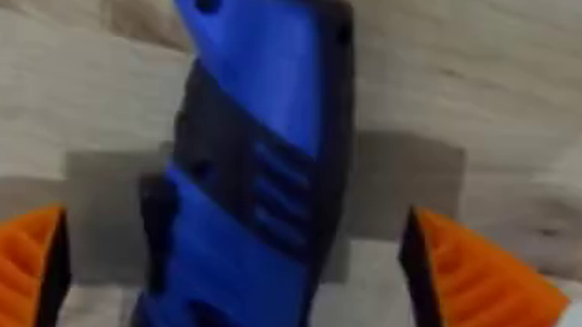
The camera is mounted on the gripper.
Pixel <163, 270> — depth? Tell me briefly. 18.4 centimeters, roughly.
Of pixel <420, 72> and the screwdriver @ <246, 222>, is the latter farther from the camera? nope
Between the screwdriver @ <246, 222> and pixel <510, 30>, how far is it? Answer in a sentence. I'd say 9.7 centimeters.
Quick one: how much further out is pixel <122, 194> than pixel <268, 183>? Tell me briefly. Approximately 2.8 centimeters.
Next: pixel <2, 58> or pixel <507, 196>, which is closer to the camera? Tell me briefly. Looks like pixel <2, 58>.
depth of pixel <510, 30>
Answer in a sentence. That's 20.8 centimeters.
